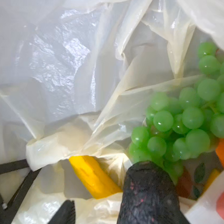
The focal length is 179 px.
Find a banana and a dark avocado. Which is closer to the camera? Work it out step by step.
Banana: at (93, 178), depth ≈ 21.7 cm
Dark avocado: at (145, 209), depth ≈ 12.5 cm
Comparison: 12.5 < 21.7
Answer: dark avocado
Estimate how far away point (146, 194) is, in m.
0.131
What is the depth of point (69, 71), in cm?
22.5
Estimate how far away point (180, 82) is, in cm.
19.6
